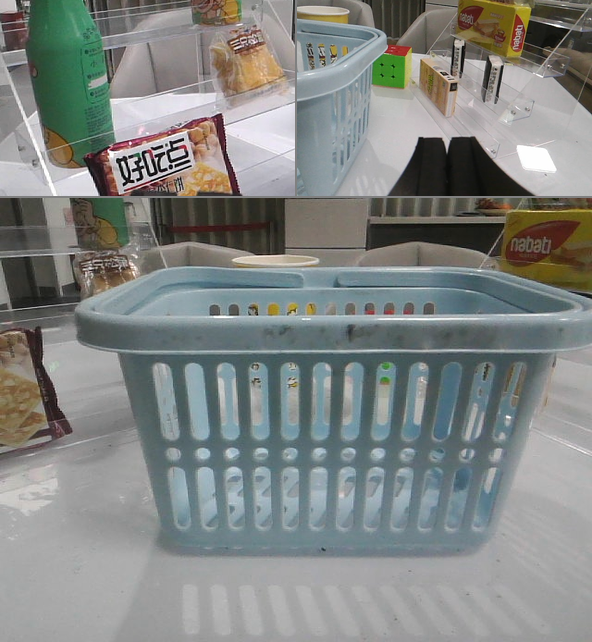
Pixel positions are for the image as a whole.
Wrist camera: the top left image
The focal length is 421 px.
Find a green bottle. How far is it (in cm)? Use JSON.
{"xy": [66, 68], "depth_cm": 35.3}
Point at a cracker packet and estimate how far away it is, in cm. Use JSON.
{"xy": [167, 167], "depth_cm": 37.4}
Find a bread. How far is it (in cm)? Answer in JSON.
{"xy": [247, 63], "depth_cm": 49.4}
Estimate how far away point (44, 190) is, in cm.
56.7
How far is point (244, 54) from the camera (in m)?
0.494
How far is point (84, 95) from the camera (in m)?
0.365
